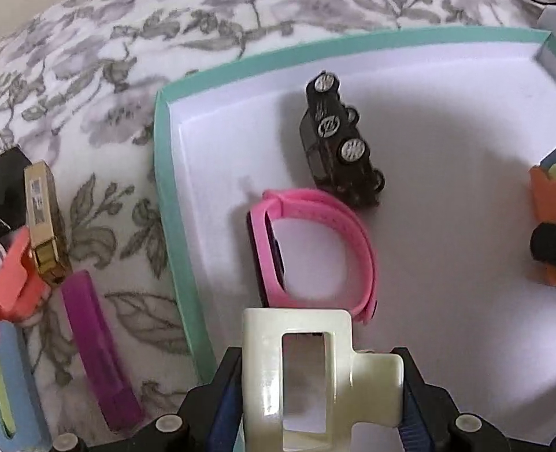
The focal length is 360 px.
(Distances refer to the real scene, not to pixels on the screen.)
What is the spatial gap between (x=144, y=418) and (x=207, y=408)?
0.266 ft

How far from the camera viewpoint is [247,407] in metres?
0.09

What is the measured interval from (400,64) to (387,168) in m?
0.09

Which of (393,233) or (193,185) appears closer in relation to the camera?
(393,233)

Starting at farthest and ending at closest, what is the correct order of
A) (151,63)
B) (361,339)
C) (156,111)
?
(151,63)
(156,111)
(361,339)

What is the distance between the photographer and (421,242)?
0.15 m

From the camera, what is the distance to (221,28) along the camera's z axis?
246 millimetres

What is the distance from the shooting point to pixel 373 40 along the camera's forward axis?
189 millimetres

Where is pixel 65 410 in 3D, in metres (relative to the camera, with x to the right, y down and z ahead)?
(-0.112, 0.088, 0.140)

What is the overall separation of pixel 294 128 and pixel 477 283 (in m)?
0.12

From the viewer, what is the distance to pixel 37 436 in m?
0.12

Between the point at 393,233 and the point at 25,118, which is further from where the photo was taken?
the point at 25,118

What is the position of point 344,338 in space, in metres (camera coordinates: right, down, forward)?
(0.020, 0.034, 0.101)

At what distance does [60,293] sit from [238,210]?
0.358ft

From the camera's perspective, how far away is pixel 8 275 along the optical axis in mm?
155

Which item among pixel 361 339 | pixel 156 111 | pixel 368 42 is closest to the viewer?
pixel 361 339

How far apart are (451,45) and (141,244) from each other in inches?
8.94

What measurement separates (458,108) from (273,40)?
0.13 meters

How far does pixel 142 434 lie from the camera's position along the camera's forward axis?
6.8 cm

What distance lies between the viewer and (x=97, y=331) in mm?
149

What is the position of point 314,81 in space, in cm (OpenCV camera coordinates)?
(1.6, -7.2, 16.5)

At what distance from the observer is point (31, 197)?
0.568ft

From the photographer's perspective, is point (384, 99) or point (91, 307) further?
point (384, 99)
